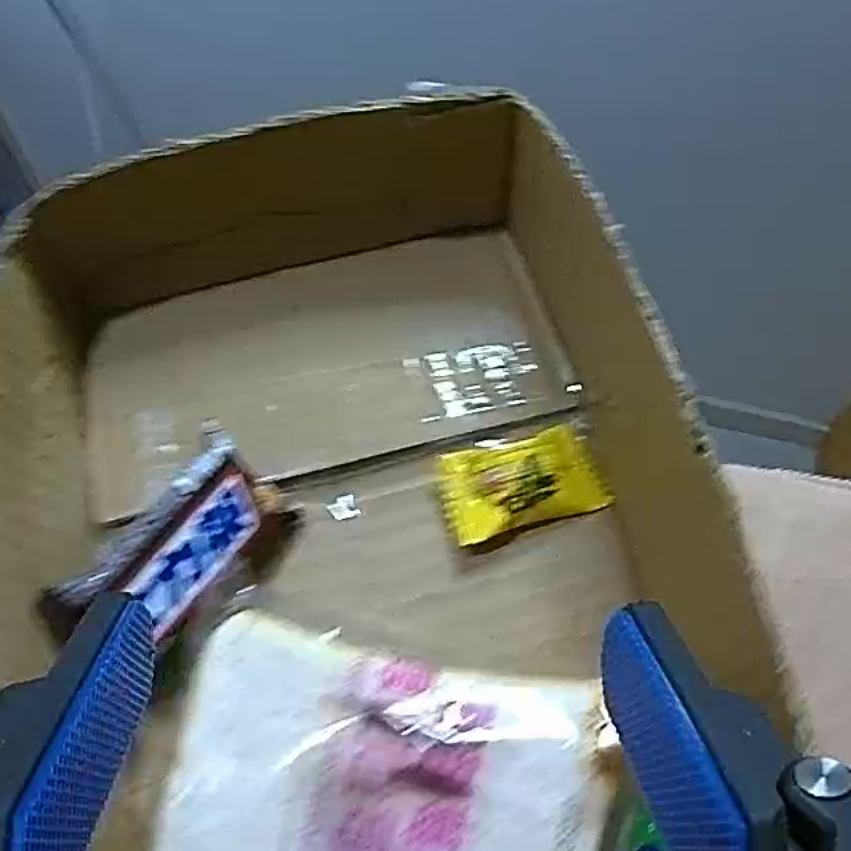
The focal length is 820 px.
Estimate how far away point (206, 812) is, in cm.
16.9
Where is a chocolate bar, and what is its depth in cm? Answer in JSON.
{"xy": [187, 552], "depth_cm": 20.8}
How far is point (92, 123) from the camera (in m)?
0.763
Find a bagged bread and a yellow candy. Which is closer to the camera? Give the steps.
Bagged bread: at (387, 826), depth ≈ 16.4 cm
Yellow candy: at (520, 486), depth ≈ 22.6 cm
Comparison: 16.4 < 22.6
Answer: bagged bread
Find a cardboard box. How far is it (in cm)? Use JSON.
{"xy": [687, 466], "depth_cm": 18.2}
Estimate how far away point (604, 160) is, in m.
0.643
